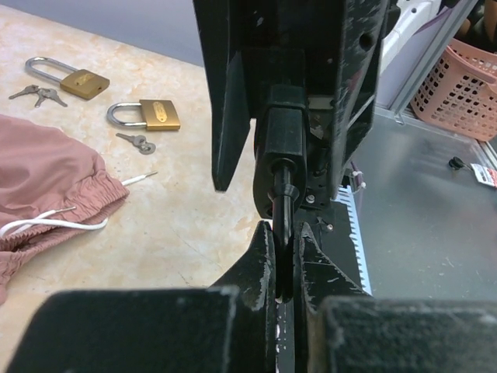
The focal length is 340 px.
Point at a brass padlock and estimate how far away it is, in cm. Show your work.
Location: (83, 83)
Endpoints: (27, 61), (102, 91)
Span in pixels = sqrt((102 - 27)^2 + (91 - 61)^2) = 81 px
Actual span: about 12.6 cm
Distance = focal length * actual span / span in pixels = 340 * 12.6 / 81 = 52.9 cm
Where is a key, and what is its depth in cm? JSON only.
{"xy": [30, 89], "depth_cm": 48.6}
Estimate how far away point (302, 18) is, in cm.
18.4
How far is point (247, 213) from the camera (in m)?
0.47
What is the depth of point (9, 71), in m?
0.50
